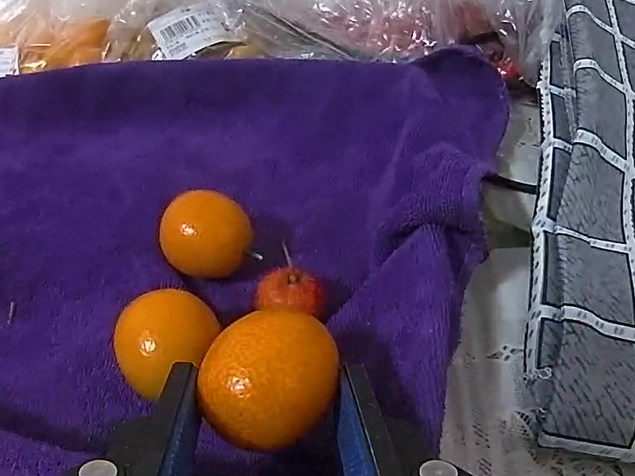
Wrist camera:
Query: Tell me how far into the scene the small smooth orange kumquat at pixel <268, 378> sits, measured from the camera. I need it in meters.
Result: Around 0.101 meters
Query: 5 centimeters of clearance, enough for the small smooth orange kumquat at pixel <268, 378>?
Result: Yes
